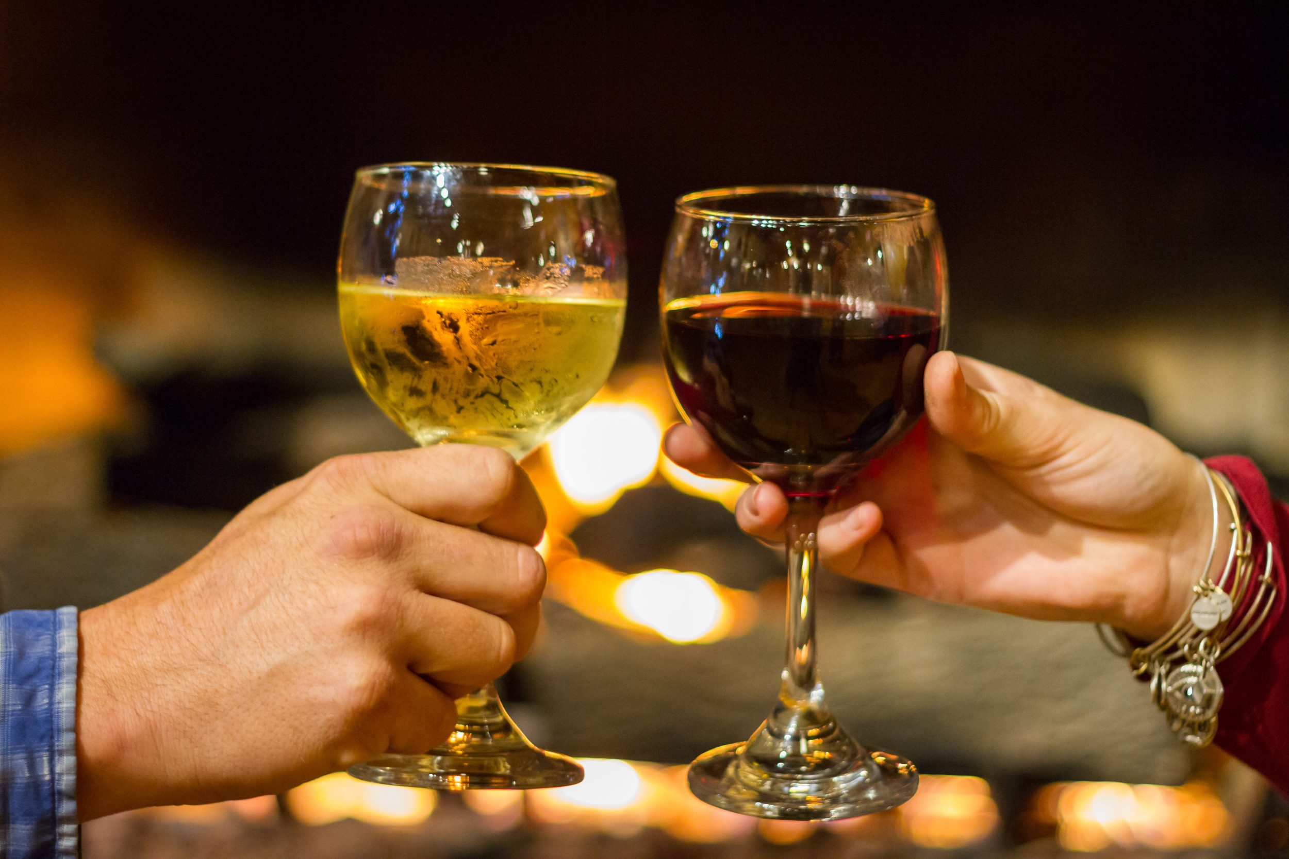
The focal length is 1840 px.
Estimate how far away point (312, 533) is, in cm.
47.5
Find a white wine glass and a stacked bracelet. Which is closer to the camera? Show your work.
White wine glass: pixel (478, 358), depth ~ 47.8 cm
Stacked bracelet: pixel (1203, 628), depth ~ 56.7 cm
Depths: 47.8 < 56.7
Closer to the camera: white wine glass
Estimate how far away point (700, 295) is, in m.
0.479
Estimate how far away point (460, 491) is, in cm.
47.8
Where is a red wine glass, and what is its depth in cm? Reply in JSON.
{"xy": [805, 423], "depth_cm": 47.4}
